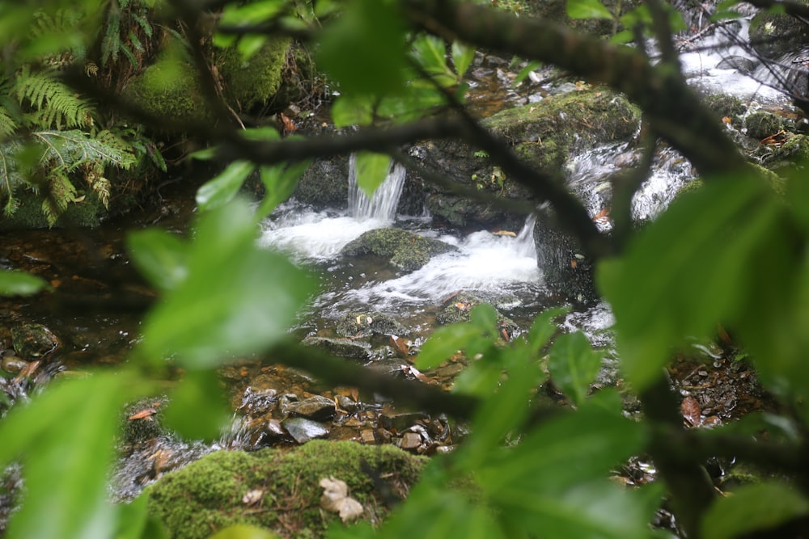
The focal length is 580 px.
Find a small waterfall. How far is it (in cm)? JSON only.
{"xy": [379, 197], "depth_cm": 267.5}
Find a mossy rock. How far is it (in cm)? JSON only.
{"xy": [531, 145], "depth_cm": 235.1}
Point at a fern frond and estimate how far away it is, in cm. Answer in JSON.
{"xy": [52, 100], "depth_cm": 227.5}
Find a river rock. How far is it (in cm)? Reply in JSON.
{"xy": [397, 247], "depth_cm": 228.4}
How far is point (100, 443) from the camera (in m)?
0.476
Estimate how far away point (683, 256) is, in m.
0.469
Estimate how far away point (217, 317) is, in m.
0.468
